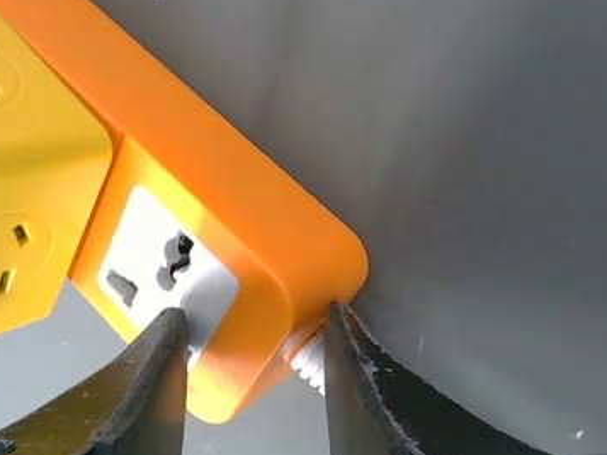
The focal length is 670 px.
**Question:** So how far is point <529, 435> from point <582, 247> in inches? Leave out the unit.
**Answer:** 1.8

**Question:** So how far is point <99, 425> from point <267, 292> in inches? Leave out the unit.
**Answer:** 2.2

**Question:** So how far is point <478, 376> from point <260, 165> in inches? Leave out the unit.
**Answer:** 2.7

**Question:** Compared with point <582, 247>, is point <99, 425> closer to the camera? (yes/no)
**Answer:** Yes

